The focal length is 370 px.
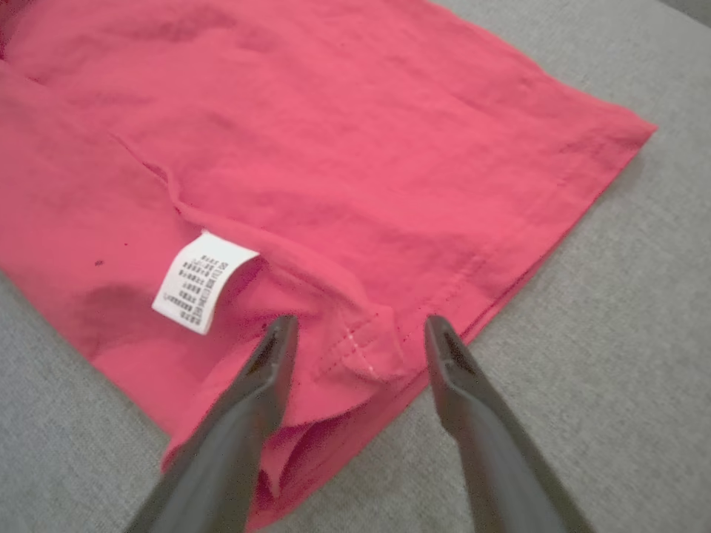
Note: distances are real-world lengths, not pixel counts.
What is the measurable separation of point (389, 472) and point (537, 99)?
0.169 metres

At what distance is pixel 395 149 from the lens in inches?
6.49

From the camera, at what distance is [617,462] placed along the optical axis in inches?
4.63

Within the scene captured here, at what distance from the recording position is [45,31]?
196 millimetres

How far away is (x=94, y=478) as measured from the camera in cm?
12.3

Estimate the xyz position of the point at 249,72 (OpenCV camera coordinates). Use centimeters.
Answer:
(-5.1, -9.3, 18.1)

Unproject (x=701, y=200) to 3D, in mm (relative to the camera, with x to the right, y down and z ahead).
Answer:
(146, -28, 151)

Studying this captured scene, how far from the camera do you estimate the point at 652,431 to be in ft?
0.394

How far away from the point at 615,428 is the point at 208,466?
5.25 inches

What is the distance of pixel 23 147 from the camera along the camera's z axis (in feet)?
0.541

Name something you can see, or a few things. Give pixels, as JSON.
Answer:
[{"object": "white care label", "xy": [204, 281]}]

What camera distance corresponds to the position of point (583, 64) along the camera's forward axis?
0.182 meters

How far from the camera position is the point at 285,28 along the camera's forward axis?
0.621 ft

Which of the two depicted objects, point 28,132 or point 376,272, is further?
point 28,132

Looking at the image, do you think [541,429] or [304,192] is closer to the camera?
[541,429]

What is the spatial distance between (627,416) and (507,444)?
0.300 feet

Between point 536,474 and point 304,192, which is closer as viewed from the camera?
point 536,474

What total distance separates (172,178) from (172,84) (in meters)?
0.055
